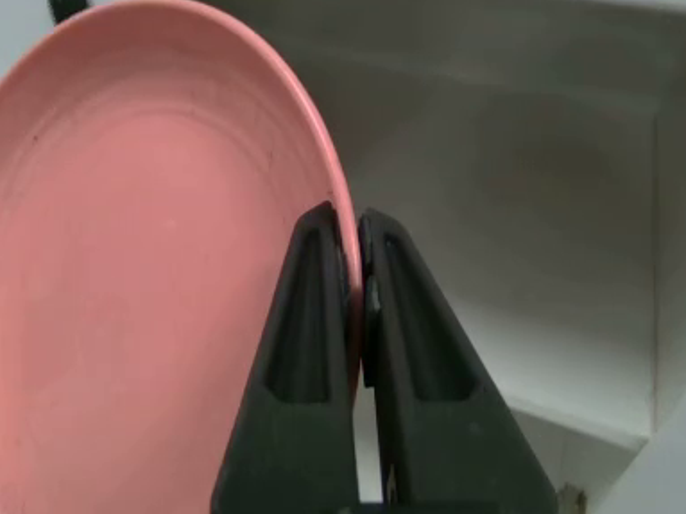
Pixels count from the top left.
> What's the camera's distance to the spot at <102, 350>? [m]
0.163 metres, roughly.
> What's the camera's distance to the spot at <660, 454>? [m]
About 0.388 metres from the camera.
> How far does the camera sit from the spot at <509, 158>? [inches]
22.9 inches.
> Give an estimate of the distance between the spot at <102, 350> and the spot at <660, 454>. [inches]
approx 14.3 inches
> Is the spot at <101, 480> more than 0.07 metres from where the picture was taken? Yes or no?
yes
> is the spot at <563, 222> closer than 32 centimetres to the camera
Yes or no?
no
